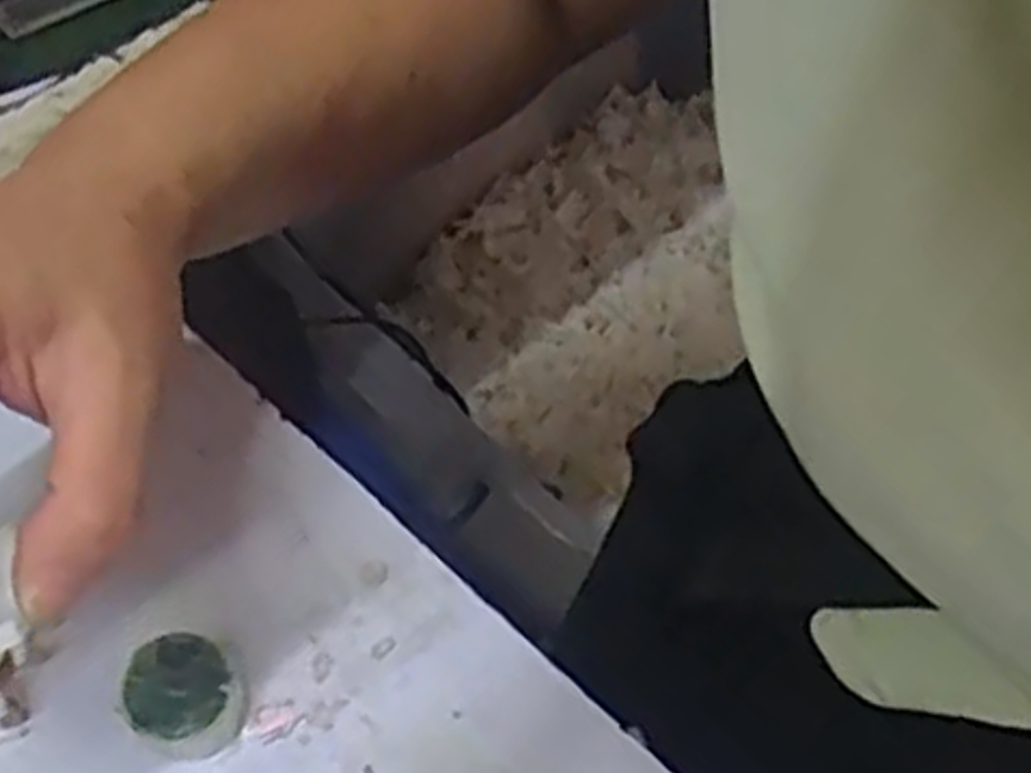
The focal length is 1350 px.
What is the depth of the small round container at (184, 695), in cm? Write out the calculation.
Edges: (185, 631), (185, 760)
True span ≈ 3.6 cm
Span in the image = 760 - 631 = 129 px
Depth = focal length · true span / span in the image = 1350 · 3.6 / 129 = 37.7 cm
